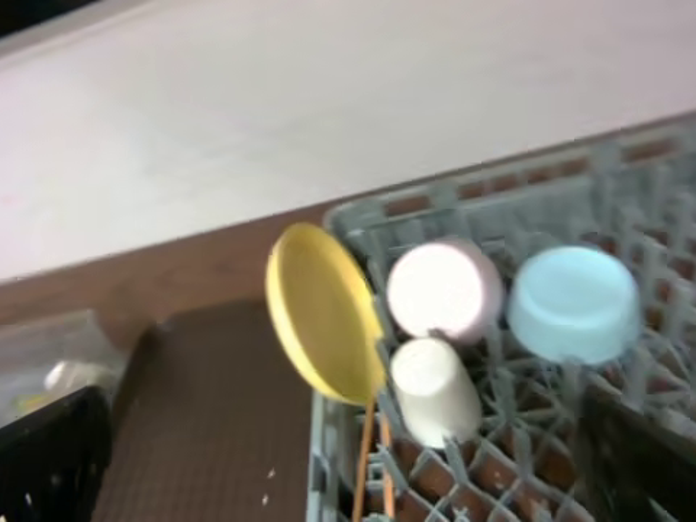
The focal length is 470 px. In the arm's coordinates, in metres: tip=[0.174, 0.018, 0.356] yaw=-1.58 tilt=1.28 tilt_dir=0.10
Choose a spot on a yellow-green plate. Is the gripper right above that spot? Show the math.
Yellow-green plate: pixel (328, 326)
Spot straight below the gripper: below the picture
Error right in the picture ≈ -0.105 m
Error up in the picture ≈ 0.257 m
Picture right, in the arm's axes = (cos(yaw), sin(yaw)) = (cos(-1.58), sin(-1.58)) = (-0.009, -1.000)
Picture up, in the arm's axes = (-sin(yaw), cos(yaw)) = (1.000, -0.009)
Move = error right × picture right + error up × picture up = -0.105 × (-0.009, -1.000) + 0.257 × (1.000, -0.009) = (0.258, 0.103) m
Target = tip + move = (0.174, 0.018) + (0.258, 0.103) = (0.432, 0.121) m
Length of the move = √(0.258² + 0.103²) = 0.278 m
Lined up (within 0.02 m)? 0.278 ≥ 0.02, so no
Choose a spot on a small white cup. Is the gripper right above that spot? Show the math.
Small white cup: pixel (434, 386)
Spot straight below the gripper: below the picture
Error right in the picture ≈ -0.011 m
Error up in the picture ≈ 0.165 m
Picture right, in the arm's axes = (cos(yaw), sin(yaw)) = (cos(-1.58), sin(-1.58)) = (-0.009, -1.000)
Picture up, in the arm's axes = (-sin(yaw), cos(yaw)) = (1.000, -0.009)
Move = error right × picture right + error up × picture up = -0.011 × (-0.009, -1.000) + 0.165 × (1.000, -0.009) = (0.165, 0.010) m
Target = tip + move = (0.174, 0.018) + (0.165, 0.010) = (0.339, 0.028) m
Length of the move = √(0.165² + 0.010²) = 0.165 m
Lined up (within 0.02 m)? 0.165 ≥ 0.02, so no
